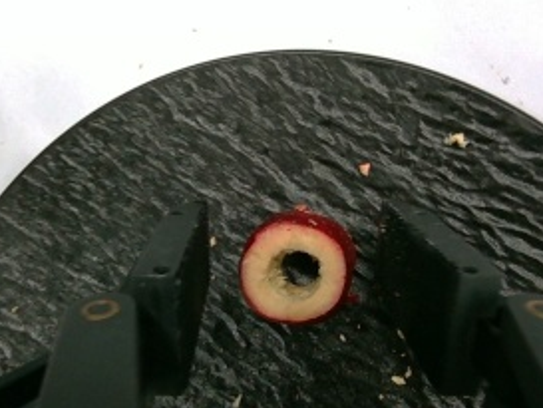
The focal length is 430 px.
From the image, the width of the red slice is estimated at 0.027 meters.
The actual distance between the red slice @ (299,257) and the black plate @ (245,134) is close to 0.041 meters.
